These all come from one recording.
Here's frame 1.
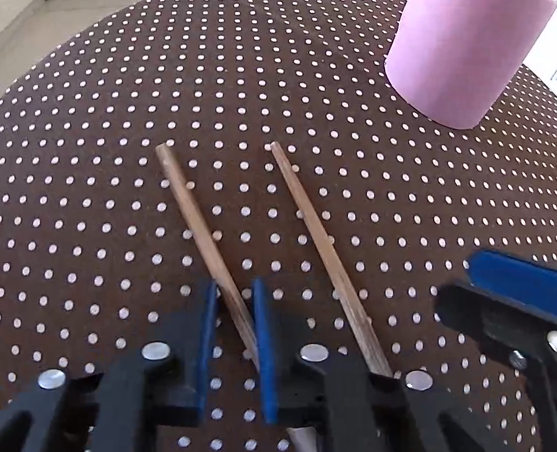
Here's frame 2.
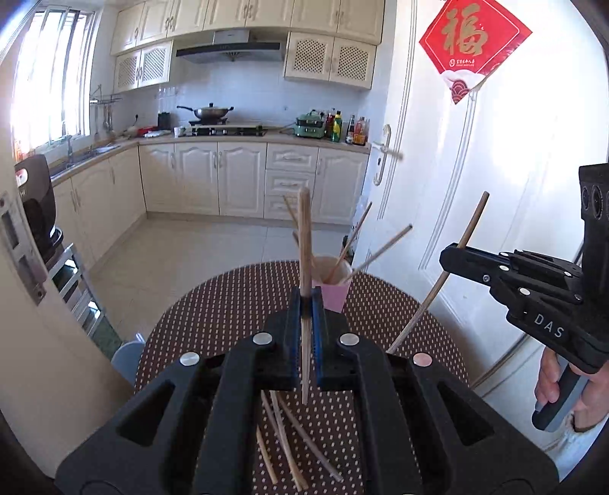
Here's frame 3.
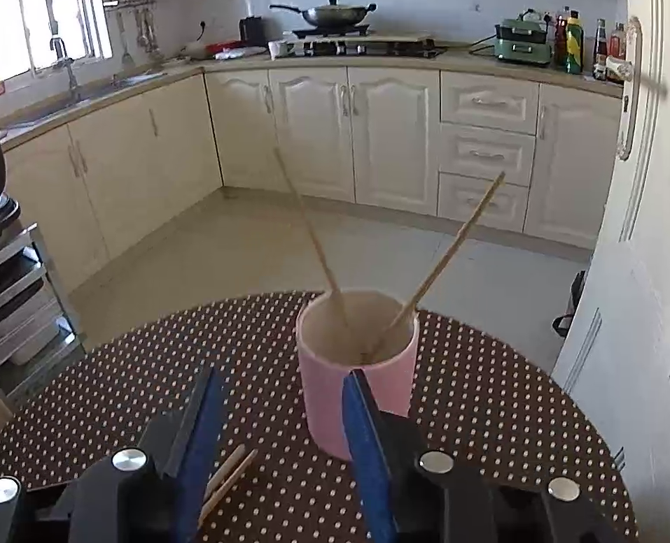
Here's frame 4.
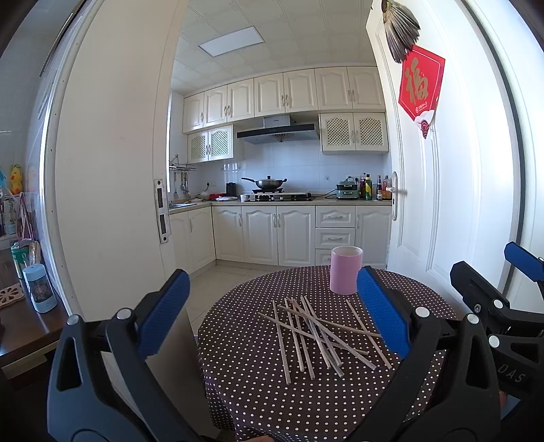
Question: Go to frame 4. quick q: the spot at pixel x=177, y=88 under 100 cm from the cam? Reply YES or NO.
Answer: NO

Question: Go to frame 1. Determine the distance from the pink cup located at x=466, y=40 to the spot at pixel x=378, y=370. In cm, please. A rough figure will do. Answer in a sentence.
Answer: They're about 16 cm apart.

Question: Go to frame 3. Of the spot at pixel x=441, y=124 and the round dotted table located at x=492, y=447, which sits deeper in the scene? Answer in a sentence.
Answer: I'd go with the spot at pixel x=441, y=124.

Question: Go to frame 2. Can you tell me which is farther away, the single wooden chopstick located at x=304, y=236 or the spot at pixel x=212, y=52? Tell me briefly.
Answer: the spot at pixel x=212, y=52

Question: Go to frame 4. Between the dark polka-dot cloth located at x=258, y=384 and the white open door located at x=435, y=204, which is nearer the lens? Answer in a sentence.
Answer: The dark polka-dot cloth is in front.

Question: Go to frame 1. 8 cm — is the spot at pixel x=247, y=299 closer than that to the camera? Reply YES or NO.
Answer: NO

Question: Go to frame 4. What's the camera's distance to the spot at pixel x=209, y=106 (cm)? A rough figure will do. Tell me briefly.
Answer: Looks like 238 cm.

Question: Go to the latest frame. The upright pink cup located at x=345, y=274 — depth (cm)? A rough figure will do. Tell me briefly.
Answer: Looks like 46 cm.

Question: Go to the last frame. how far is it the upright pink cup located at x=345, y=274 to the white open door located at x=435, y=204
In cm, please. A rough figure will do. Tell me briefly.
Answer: Roughly 43 cm in a straight line.

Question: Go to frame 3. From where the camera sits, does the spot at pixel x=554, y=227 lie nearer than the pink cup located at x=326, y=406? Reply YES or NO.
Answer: NO

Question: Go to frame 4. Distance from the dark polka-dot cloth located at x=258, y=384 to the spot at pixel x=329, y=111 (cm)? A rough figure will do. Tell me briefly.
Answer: Looks like 227 cm.

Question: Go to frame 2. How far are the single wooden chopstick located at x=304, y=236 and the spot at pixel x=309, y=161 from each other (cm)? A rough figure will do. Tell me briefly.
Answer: Just about 174 cm.

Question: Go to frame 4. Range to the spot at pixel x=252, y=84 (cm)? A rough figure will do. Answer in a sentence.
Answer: It's about 216 cm away.

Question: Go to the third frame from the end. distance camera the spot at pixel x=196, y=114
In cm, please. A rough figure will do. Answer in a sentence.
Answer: That's 169 cm.

